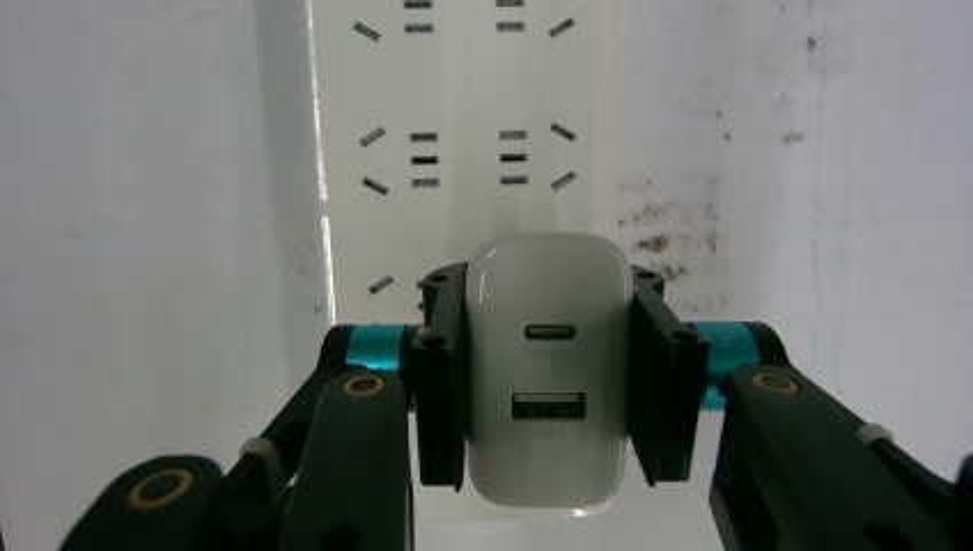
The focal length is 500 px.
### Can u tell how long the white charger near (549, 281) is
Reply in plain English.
About 5.2 cm, I think.

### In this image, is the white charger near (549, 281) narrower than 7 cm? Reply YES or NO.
YES

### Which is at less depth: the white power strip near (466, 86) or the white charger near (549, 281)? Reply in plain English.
Looks like the white charger.

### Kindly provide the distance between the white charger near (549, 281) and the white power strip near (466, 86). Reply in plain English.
About 7.4 cm.

